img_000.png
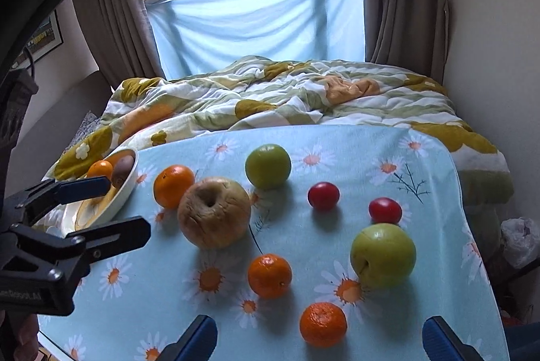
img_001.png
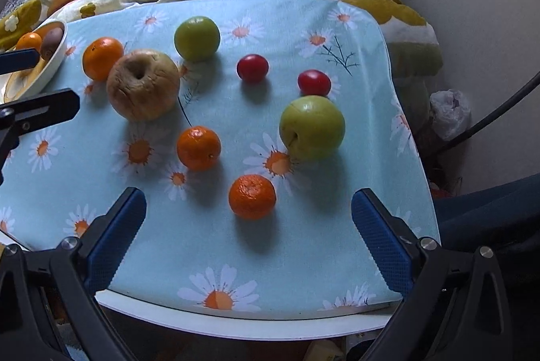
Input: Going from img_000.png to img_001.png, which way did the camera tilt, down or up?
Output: down
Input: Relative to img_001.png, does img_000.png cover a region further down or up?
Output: up
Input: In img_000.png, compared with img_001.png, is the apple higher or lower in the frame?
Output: lower
